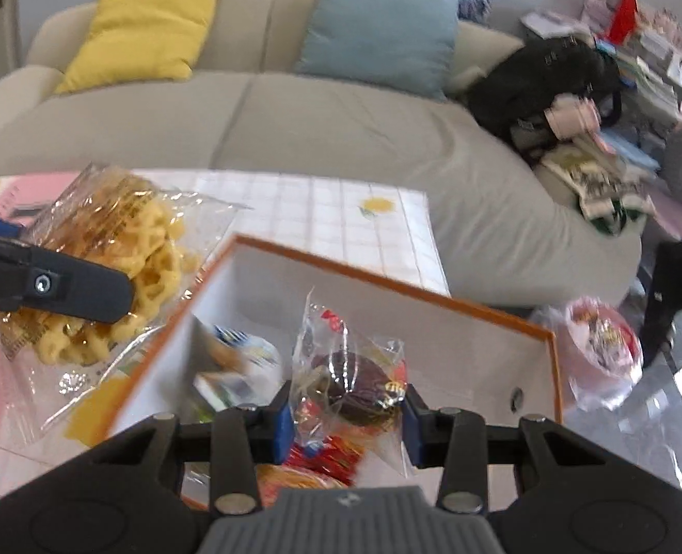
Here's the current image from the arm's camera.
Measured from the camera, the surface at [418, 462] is 93 mm away.
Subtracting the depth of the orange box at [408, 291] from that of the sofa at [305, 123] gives 453 mm.
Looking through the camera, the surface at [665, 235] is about 803 mm away.
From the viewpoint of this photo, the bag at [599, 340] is 689 mm away.
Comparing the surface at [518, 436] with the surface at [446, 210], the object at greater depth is the surface at [446, 210].
